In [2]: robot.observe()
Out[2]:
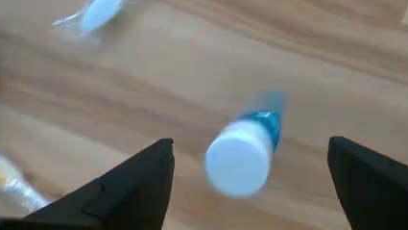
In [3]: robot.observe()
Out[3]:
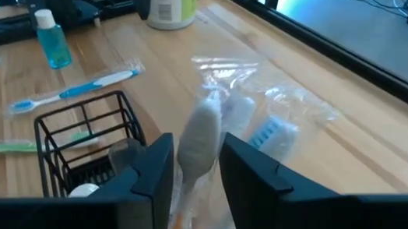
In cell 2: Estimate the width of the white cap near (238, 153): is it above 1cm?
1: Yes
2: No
1: Yes

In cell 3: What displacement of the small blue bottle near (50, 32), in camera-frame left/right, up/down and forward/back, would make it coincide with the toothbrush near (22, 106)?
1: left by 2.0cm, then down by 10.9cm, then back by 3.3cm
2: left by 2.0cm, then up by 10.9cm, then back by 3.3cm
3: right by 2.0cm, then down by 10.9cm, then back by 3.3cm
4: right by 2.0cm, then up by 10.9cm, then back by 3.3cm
1: left by 2.0cm, then down by 10.9cm, then back by 3.3cm

